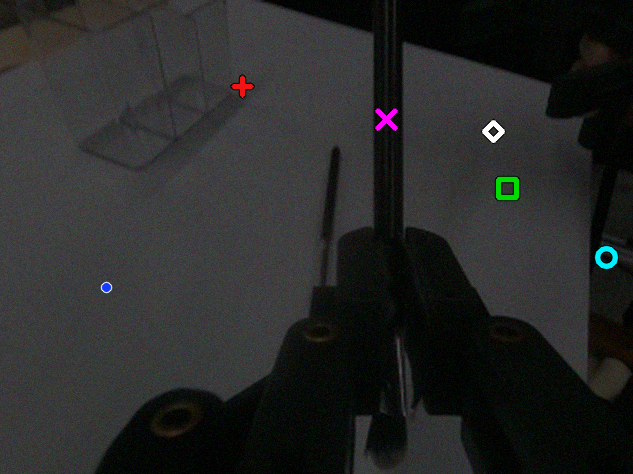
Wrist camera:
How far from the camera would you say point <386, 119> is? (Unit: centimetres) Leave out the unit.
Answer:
8.4
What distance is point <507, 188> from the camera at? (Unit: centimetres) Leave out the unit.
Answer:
33.9
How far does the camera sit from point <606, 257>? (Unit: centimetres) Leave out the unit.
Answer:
126.1
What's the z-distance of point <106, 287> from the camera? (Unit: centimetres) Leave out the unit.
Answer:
25.2
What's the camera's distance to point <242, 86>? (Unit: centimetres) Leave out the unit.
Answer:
40.4
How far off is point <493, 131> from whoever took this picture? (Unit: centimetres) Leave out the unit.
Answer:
39.1
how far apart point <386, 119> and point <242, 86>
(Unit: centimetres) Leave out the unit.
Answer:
35.1
